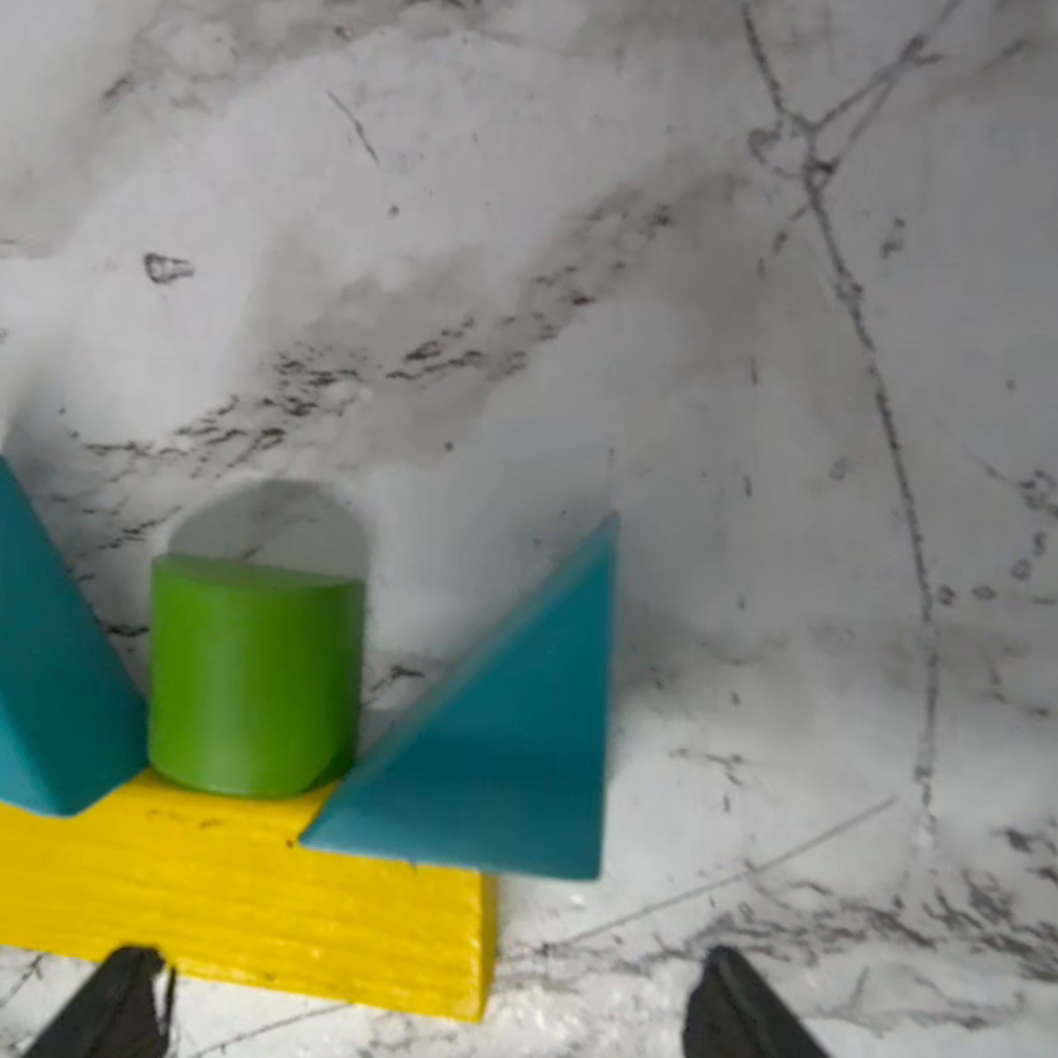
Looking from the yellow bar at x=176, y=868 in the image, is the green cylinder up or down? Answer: up
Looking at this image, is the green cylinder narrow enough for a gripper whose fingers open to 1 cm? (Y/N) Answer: N
